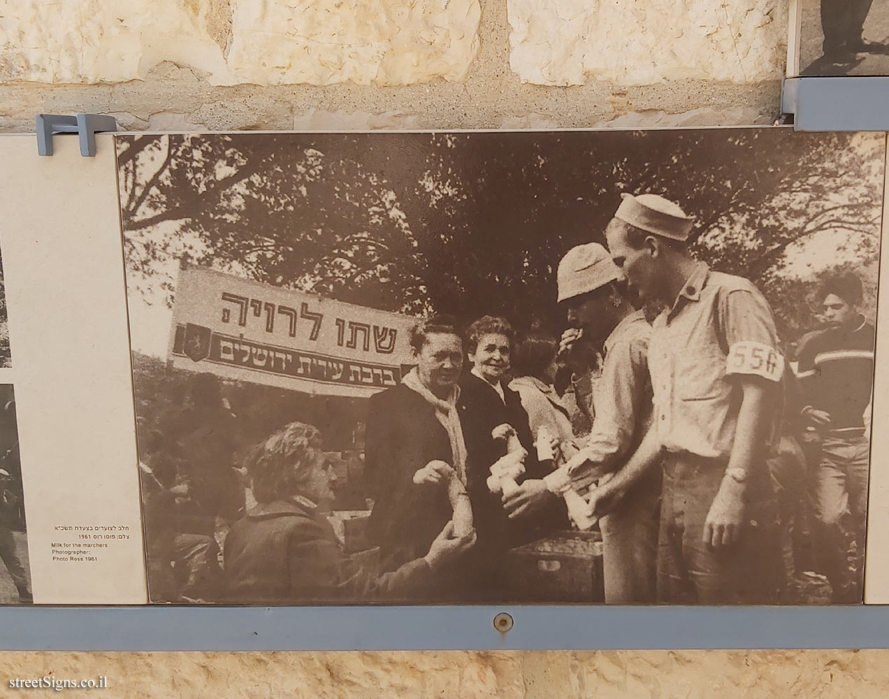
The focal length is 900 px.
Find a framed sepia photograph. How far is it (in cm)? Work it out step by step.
Location: (505, 365)
Endpoints: (131, 359), (873, 365)
Apparent size = sqrt((873 - 131)**2 + (365 - 359)**2) = 742 px
Actual size ~ 78.0 cm
Depth = focal length * actual size / apparent size = 900 * 78.0 / 742 = 94.6 cm
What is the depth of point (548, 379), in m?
0.951
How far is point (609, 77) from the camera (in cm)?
95.1
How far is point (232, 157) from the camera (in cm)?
93.0
